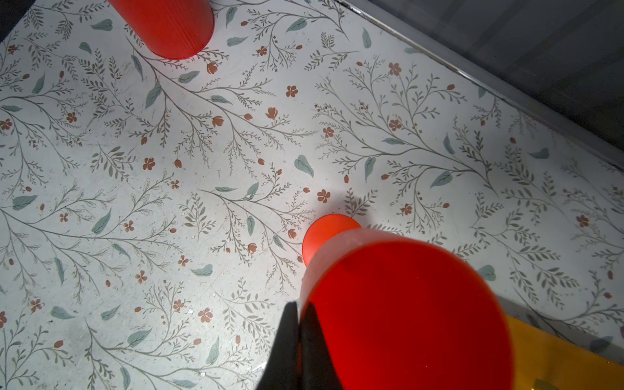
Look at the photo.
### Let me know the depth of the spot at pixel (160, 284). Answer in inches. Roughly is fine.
Approx. 11 in

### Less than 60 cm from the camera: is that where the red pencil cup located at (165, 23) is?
Yes

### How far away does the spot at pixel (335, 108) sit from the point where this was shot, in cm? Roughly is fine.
Approx. 30 cm

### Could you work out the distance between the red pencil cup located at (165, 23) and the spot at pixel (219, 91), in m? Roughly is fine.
Approx. 0.09 m

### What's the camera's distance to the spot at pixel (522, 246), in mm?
Approx. 274 mm

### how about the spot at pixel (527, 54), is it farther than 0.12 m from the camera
Yes

